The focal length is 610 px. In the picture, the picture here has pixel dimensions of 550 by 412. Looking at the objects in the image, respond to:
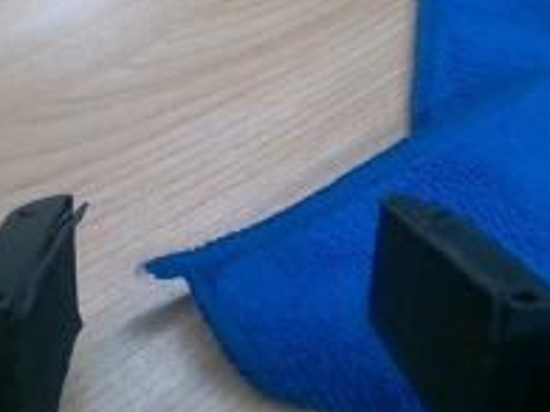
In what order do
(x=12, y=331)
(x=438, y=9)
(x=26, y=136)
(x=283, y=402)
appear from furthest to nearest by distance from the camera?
1. (x=438, y=9)
2. (x=26, y=136)
3. (x=283, y=402)
4. (x=12, y=331)

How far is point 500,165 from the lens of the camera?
0.525 feet

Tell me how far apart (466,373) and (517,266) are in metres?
0.015

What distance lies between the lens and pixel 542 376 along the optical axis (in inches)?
3.02

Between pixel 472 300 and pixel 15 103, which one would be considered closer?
pixel 472 300

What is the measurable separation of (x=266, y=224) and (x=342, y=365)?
0.039 meters

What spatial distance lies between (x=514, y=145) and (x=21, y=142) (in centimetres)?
12.4

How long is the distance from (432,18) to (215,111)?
0.264ft

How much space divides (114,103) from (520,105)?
10.8cm

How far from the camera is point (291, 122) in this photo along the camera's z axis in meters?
0.167

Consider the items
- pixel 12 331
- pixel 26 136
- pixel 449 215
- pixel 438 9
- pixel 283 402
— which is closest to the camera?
pixel 12 331

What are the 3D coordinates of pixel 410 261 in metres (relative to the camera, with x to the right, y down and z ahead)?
(0.019, 0.008, 0.093)

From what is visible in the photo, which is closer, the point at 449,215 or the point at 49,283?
the point at 49,283

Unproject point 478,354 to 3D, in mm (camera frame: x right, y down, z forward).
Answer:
(23, 17, 77)

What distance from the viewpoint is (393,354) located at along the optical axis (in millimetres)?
97

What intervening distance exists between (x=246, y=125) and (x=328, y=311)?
6.3 cm

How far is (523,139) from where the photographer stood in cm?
16.9

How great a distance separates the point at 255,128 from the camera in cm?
16.3

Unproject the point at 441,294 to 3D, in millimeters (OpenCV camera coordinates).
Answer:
(21, 12, 86)

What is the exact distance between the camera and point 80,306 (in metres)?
0.126

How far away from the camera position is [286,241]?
13.3 cm

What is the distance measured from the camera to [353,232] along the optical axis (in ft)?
0.455

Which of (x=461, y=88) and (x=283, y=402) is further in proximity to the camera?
(x=461, y=88)
